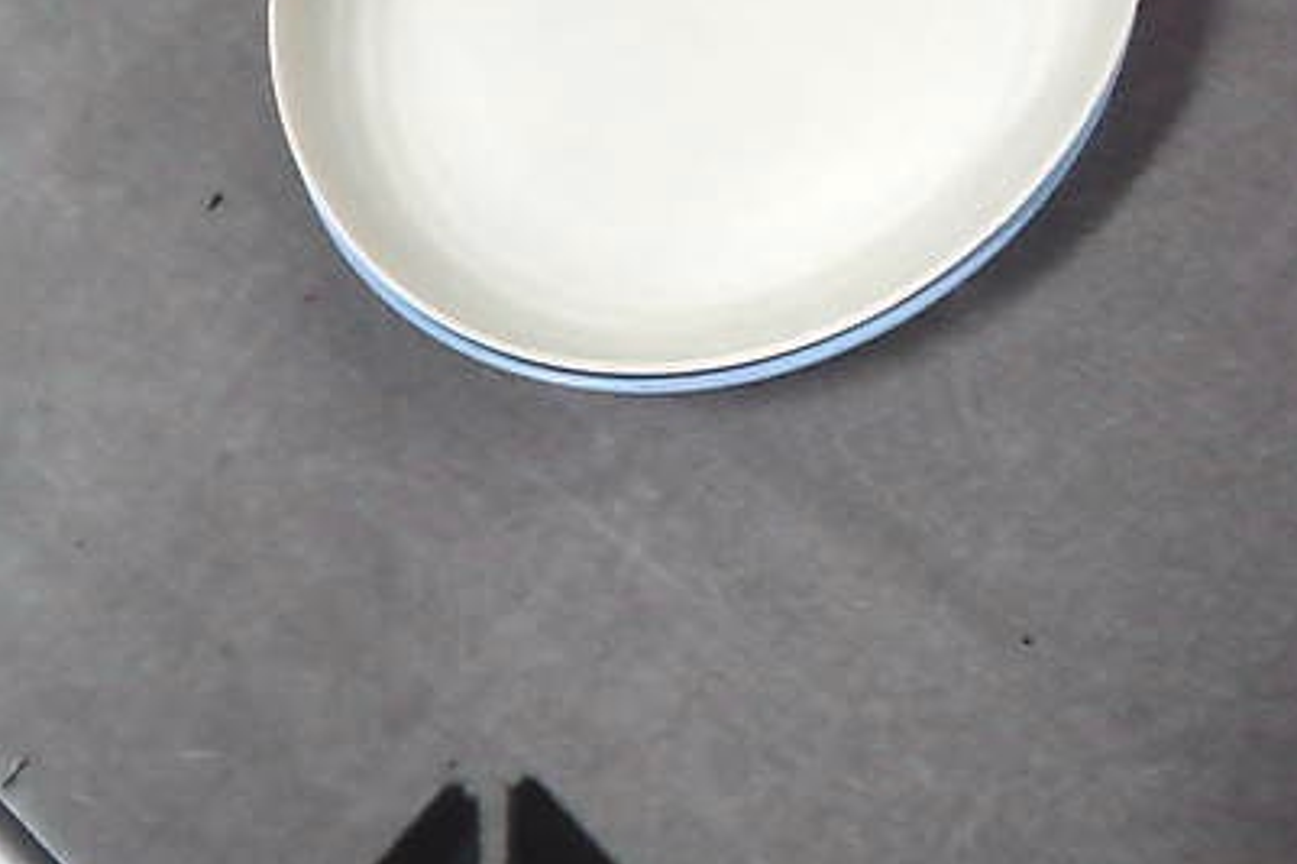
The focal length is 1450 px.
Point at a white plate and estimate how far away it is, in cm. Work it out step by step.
Position in the image: (693, 24)
Opposite edges: (273, 46), (1120, 46)
Span in pixels = 1120 − 273 = 847 px
Actual span ≈ 19.7 cm
Depth = focal length × actual span ÷ span in pixels = 1450 × 19.7 ÷ 847 = 33.7 cm
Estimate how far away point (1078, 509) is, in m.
0.31
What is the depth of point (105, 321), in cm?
39.3
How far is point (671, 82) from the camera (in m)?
0.35
